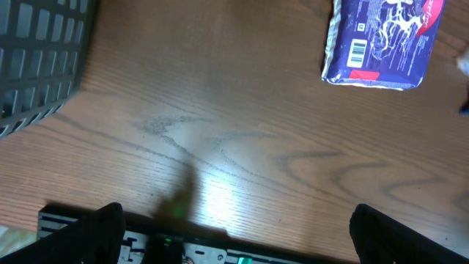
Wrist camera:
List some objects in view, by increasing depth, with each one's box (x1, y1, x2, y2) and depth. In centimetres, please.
1. gray plastic basket: [0, 0, 96, 139], 22.2 cm
2. purple plastic package: [322, 0, 445, 90], 30.2 cm

